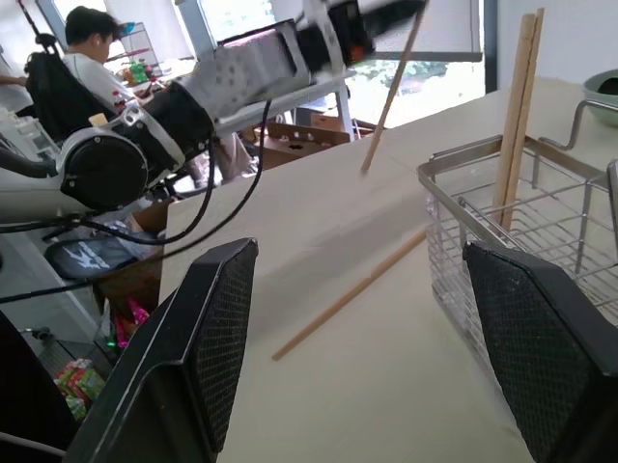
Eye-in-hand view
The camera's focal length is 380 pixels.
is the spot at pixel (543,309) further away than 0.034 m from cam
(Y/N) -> Y
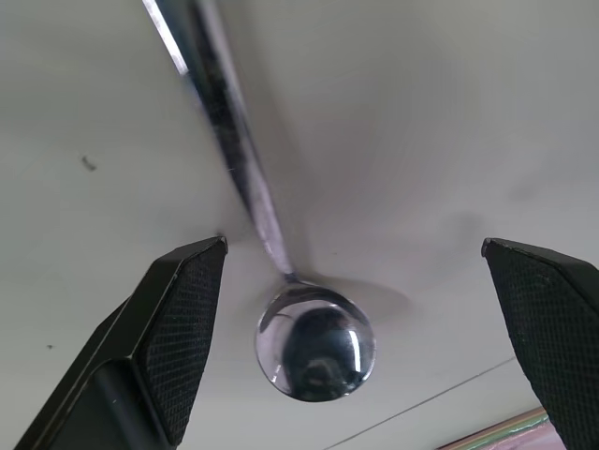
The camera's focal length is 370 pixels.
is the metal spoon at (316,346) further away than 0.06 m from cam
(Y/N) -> Y
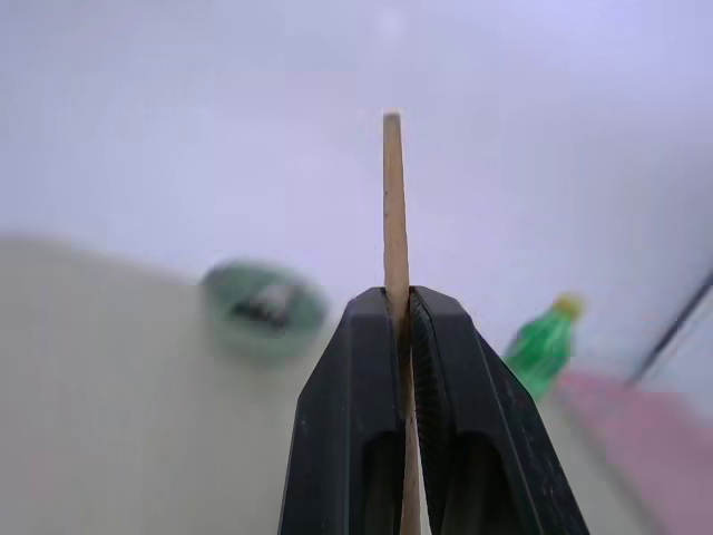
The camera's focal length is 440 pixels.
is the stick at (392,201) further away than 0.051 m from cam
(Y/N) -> Y
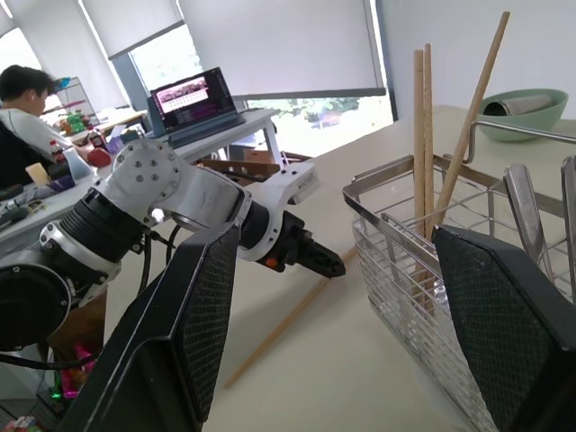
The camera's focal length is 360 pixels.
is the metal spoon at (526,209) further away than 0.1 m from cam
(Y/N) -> Y
